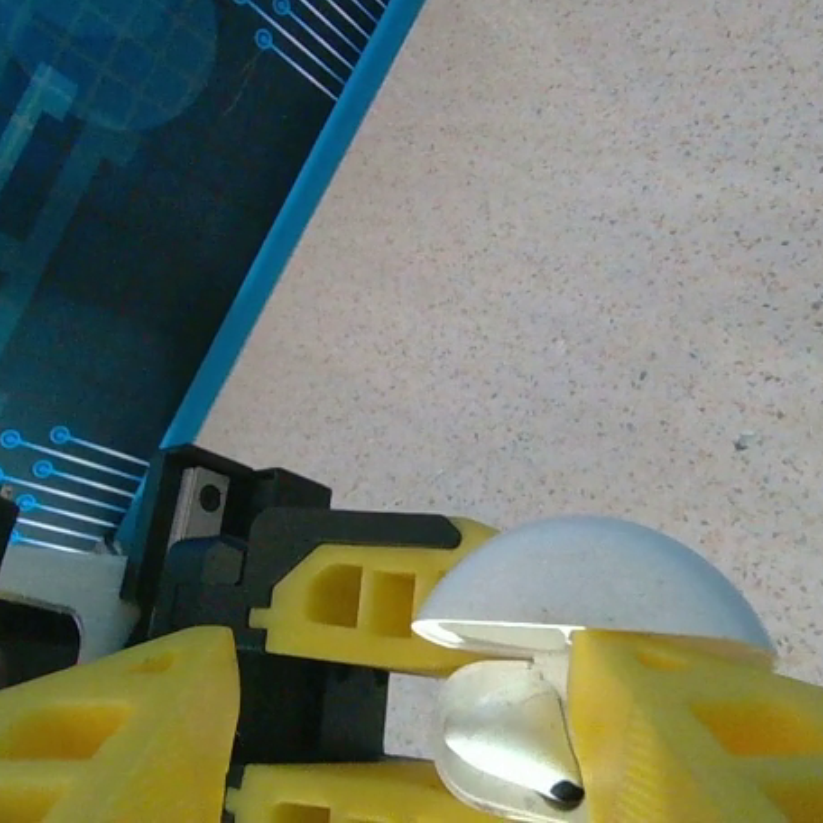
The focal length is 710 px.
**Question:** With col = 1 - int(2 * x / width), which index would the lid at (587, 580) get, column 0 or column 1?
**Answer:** column 0

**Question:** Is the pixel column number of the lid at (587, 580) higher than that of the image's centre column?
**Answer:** yes

